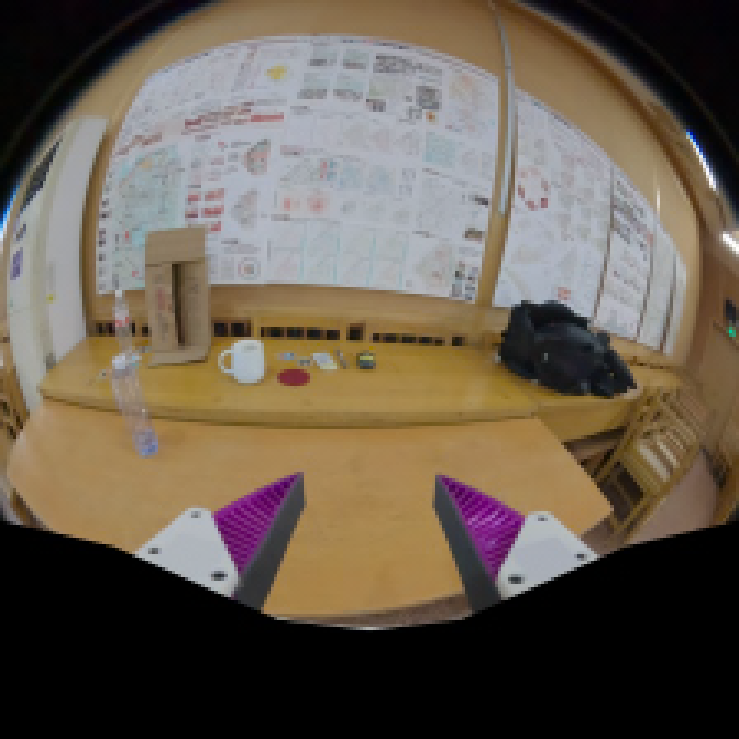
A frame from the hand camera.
(1) Determine whether the point at column 374, row 186 or the point at column 324, row 463 is closer to the camera.
Solution: the point at column 324, row 463
(2) Need the farther of the point at column 258, row 417 and the point at column 394, row 397 from the camera.
Solution: the point at column 394, row 397
(3) Judging by depth only, is the point at column 423, row 486 nearer to the viewer than the point at column 447, row 440? (Y/N)
Solution: Y
(4) What's the depth to the point at column 410, row 410? Use cm.
Solution: 72.6 cm
